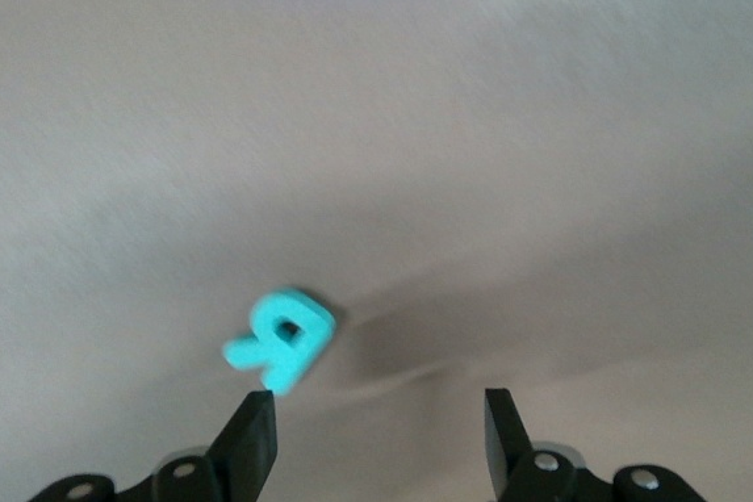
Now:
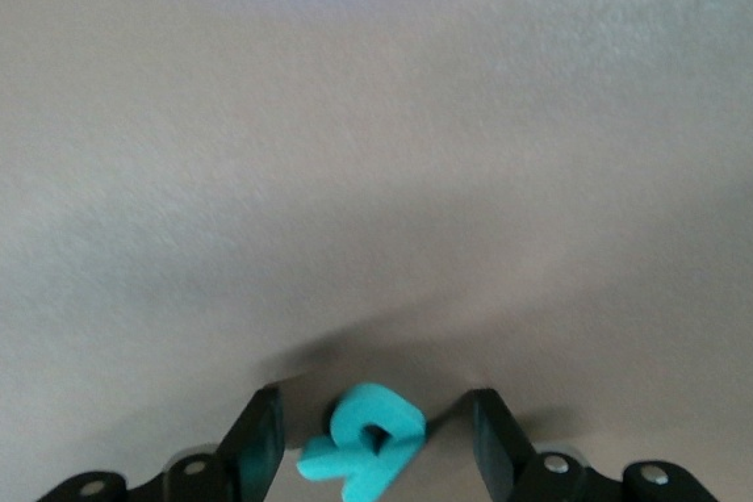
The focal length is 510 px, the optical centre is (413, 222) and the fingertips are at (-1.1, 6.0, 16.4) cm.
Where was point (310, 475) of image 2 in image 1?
[236, 363]
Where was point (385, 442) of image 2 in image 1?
[298, 335]
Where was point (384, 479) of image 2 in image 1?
[298, 367]
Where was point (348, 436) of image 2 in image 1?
[265, 329]
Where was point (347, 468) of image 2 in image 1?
[268, 359]
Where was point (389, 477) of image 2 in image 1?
[303, 365]
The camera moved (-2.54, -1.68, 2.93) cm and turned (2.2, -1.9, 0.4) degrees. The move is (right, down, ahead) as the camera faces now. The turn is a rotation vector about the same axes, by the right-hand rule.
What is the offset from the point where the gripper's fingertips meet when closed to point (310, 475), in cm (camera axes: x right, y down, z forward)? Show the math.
Match in image 1: (236, 363)
Lens distortion: small
Corrected for the turn = (236, 363) rotated by (-2.2, 1.9, -0.4) degrees = (254, 384)
Shift in y = 384 - 475 = -91 px
Pixels from centre = 384 - 222 = 162 px
Depth = (focal length · move down - pixels from centre · move ahead) / shift = (510 · (-1.68) - 162 · 2.93) / (-91) = (-856.8 - 474.66) / (-91) = -1331.46 / (-91) = 14.6 cm
Right of the camera = (x - centre x) · depth / focal length = (310 - 413) · 14.6 / 510 = -2.9 cm
Down from the camera = (y - centre y) · depth / focal length = (475 - 222) · 14.6 / 510 = 7.2 cm
From the fingertips = (right, down, depth) - fingertips = (-2.9, 7.2, 14.6) - (-1.1, 6.0, 16.4) = (-1.8, 1.2, -1.8) cm
Would closing now pinch that exact spot? maybe
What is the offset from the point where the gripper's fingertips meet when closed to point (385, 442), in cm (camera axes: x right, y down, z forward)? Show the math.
Match in image 1: (298, 335)
Lens distortion: small
Corrected for the turn = (298, 335) rotated by (-2.2, 1.9, -0.4) degrees = (316, 356)
Shift in y = 356 - 442 = -86 px
Pixels from centre = 356 - 222 = 134 px
Depth = (focal length · move down - pixels from centre · move ahead) / shift = (510 · (-1.68) - 134 · 2.93) / (-86) = (-856.8 - 392.62) / (-86) = -1249.42 / (-86) = 14.5 cm
Right of the camera = (x - centre x) · depth / focal length = (385 - 413) · 14.5 / 510 = -0.8 cm
Down from the camera = (y - centre y) · depth / focal length = (442 - 222) · 14.5 / 510 = 6.3 cm
From the fingertips = (right, down, depth) - fingertips = (-0.8, 6.3, 14.5) - (-1.1, 6.0, 16.4) = (0.3, 0.3, -1.9) cm
Would closing now pinch that exact spot? yes
